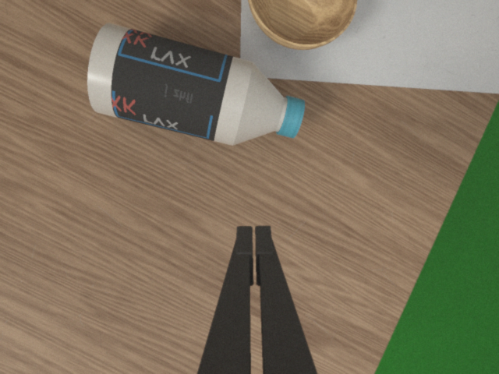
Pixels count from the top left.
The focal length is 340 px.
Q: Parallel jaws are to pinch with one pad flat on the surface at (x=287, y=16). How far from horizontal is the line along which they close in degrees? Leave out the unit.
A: 90
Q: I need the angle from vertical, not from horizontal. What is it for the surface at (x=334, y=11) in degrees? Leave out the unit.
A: 37
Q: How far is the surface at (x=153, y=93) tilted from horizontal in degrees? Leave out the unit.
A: 31
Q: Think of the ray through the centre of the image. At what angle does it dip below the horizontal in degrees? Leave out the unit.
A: 82
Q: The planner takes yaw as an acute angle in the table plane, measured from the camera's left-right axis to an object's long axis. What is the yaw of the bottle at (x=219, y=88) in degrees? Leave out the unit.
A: 12
